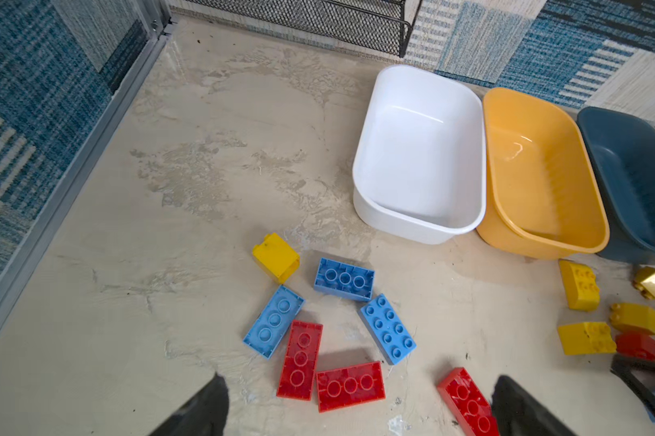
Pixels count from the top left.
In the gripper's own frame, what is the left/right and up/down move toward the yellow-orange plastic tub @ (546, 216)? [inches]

Right 11.4in; down 3.0in

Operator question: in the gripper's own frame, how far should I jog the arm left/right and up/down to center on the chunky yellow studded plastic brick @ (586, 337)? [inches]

Right 10.4in; down 6.1in

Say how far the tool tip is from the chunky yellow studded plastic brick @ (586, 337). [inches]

13.7in

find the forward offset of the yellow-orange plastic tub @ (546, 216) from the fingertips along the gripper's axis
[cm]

31.6cm

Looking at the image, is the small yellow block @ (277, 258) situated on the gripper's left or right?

Left

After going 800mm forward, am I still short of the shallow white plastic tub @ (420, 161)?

No

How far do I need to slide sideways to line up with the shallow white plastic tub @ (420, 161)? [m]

Right 0.095m

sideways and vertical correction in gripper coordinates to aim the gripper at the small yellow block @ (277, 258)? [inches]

Left 3.3in; down 2.5in

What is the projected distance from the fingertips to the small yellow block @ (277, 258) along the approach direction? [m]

0.184m

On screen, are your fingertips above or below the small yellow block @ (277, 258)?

Below

